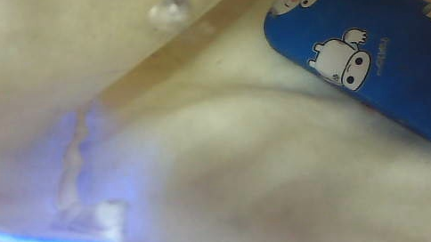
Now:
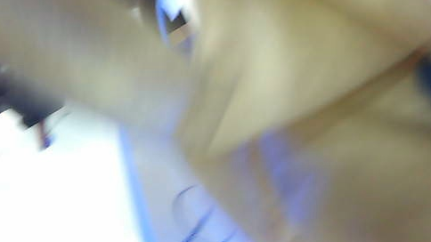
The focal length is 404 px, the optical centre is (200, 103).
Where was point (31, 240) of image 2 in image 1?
out of view
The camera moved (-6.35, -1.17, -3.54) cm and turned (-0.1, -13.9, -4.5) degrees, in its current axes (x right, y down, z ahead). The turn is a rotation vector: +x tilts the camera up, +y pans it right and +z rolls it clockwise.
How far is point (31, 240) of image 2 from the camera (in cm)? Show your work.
In image 1: out of view, so can't triangulate
Depth by eye: about 43.8 cm
